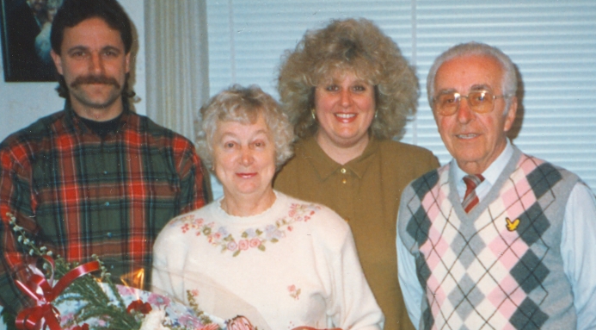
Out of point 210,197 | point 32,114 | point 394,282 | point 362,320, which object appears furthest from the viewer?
point 32,114

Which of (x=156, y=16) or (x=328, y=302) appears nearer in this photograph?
(x=328, y=302)

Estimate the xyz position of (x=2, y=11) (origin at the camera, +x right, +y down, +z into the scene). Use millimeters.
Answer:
(-1624, -840, 2925)

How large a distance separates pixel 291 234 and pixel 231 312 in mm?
514

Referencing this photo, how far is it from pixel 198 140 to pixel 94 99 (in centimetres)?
53

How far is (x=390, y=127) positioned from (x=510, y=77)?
2.07 feet

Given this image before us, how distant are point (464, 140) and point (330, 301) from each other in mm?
686

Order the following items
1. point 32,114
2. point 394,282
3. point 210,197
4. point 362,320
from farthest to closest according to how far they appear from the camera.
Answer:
point 32,114 → point 210,197 → point 394,282 → point 362,320

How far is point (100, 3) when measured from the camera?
2.18 m

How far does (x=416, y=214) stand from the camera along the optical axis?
1879 mm

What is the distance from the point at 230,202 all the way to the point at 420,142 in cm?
177

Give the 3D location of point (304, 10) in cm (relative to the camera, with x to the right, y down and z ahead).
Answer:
(4, -93, 324)

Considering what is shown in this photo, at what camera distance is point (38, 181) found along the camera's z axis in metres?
2.11

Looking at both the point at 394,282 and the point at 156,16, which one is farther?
the point at 156,16

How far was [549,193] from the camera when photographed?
163cm

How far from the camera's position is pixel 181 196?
223cm

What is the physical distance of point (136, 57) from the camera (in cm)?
312

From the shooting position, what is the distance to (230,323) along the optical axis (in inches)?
46.9

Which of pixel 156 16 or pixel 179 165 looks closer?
pixel 179 165

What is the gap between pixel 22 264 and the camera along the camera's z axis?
170cm

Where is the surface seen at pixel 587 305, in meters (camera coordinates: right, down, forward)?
(0.89, 0.43, 1.64)

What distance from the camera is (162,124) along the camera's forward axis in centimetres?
288

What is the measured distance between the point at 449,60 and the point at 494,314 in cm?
82
